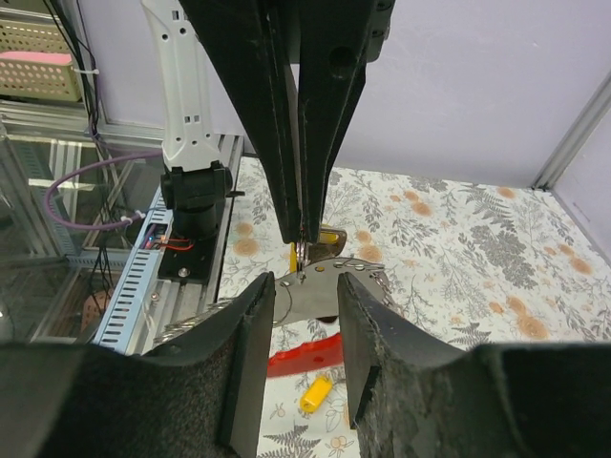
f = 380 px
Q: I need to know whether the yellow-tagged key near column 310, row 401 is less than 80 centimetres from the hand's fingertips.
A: yes
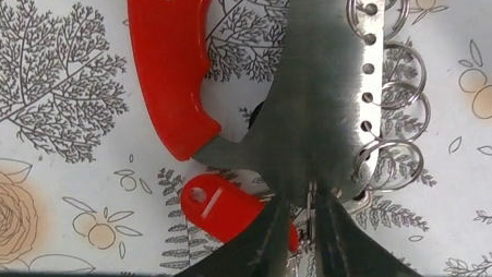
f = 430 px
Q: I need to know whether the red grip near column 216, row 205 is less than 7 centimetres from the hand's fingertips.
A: yes
